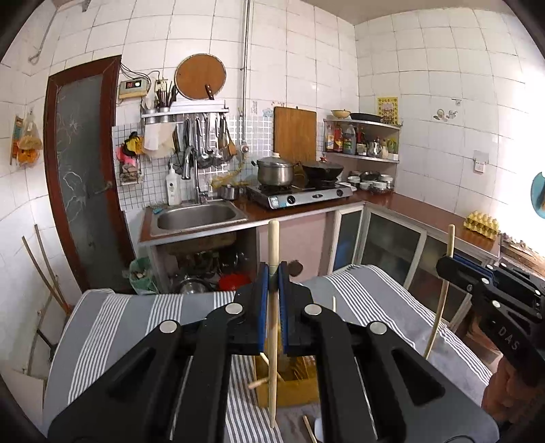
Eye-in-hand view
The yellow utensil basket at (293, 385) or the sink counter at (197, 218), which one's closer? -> yellow utensil basket
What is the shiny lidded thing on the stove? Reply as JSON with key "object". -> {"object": "cooking pot"}
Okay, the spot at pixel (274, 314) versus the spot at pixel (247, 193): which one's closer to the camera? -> spot at pixel (274, 314)
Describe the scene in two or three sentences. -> A black robot gripper reaches over a striped cloth in a kitchen with white tiled walls. Behind it are a counter with a metal sink and a stove, with cookware hanging above and shelves of bottles to the side. A dark-framed door stands on the left.
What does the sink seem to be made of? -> Stainless steel
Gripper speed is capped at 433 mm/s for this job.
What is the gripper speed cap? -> 433 mm/s
